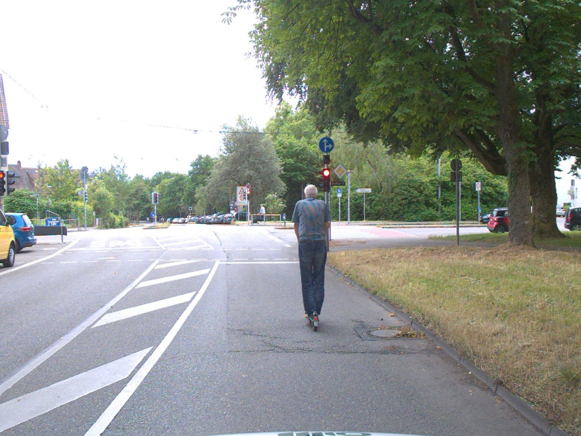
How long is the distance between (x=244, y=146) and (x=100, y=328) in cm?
5467

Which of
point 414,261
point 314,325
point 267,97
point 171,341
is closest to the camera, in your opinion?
point 171,341

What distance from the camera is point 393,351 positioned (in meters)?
6.81

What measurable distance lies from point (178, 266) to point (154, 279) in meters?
3.49

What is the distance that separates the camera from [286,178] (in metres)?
74.6

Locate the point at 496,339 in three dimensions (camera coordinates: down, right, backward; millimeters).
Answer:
(1214, 2168, -6184)

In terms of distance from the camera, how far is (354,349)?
6751mm

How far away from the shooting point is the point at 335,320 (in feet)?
28.0

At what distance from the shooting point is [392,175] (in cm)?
5553

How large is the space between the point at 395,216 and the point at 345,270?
1572 inches

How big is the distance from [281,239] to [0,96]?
39.4 metres

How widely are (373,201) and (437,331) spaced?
48.1m

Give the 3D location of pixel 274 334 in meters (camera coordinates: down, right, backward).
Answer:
(1.41, -0.20, -7.49)

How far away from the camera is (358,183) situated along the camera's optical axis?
58.9m

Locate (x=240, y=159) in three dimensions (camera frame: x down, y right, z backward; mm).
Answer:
(-5967, -5380, -63296)

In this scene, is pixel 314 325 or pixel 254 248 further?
pixel 254 248

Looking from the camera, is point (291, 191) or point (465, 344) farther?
point (291, 191)

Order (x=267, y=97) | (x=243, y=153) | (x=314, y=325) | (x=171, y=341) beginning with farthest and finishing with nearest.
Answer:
1. (x=243, y=153)
2. (x=267, y=97)
3. (x=314, y=325)
4. (x=171, y=341)

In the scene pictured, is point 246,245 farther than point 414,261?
Yes

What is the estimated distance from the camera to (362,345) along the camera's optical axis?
23.1 ft

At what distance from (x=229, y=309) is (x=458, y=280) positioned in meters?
3.99

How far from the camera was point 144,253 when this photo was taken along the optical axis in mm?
23161

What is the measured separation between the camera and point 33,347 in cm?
690
